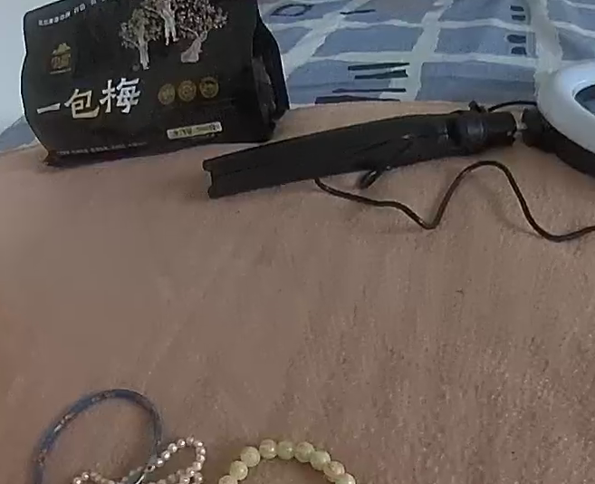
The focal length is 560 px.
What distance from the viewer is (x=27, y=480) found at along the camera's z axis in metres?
0.23

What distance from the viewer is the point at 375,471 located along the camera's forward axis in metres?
0.20

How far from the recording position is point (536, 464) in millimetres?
181

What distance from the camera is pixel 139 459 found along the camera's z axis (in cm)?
22.5

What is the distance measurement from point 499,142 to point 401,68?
22.3cm

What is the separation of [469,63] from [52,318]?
46.1 centimetres

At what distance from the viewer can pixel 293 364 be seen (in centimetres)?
24.9

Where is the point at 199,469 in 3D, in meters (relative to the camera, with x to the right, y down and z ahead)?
(-0.043, 0.090, 0.213)

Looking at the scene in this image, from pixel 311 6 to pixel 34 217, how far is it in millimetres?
597

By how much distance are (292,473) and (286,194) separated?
0.20m

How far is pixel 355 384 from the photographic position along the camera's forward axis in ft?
0.76

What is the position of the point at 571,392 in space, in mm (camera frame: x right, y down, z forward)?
(113, 59, 204)

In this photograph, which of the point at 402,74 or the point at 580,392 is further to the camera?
the point at 402,74

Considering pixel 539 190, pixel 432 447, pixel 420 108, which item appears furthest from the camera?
pixel 420 108

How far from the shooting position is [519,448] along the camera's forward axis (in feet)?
0.62

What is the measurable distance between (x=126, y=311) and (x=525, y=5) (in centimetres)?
73.1

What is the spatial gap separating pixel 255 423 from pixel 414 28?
0.61m

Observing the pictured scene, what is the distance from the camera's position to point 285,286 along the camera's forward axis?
11.59 inches

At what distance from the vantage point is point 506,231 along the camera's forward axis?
0.29m

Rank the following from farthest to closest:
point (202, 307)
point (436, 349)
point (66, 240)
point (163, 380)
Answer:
point (66, 240)
point (202, 307)
point (163, 380)
point (436, 349)

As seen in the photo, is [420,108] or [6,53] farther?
[6,53]

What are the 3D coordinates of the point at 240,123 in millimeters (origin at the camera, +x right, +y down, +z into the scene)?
(-47, -94, 433)

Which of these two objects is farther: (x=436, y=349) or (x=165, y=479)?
(x=436, y=349)
